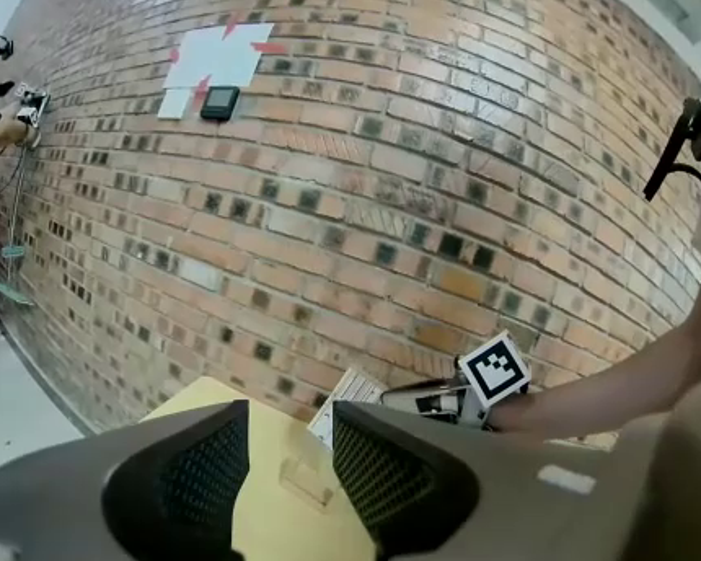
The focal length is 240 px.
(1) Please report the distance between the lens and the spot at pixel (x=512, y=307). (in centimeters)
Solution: 51.4 cm
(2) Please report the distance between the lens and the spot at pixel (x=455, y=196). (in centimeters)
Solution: 49.4 cm
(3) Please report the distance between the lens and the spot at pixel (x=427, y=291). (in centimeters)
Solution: 51.4 cm
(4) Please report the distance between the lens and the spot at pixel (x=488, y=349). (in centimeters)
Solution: 28.2 cm
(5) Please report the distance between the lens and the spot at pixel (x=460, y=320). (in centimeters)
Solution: 51.8 cm
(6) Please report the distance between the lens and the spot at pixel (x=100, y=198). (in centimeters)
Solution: 50.1 cm
